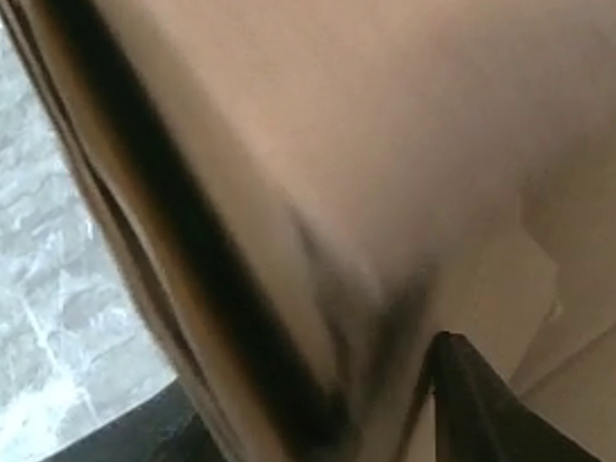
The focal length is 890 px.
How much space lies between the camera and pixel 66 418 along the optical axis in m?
0.233

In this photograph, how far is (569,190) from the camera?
0.239 m

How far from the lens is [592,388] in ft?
0.734

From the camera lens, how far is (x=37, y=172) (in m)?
0.252

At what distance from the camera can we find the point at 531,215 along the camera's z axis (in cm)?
23.7

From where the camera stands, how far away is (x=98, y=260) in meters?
0.244

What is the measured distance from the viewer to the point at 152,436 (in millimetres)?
98

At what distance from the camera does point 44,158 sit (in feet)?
0.830

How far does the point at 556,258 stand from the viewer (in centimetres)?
23.4
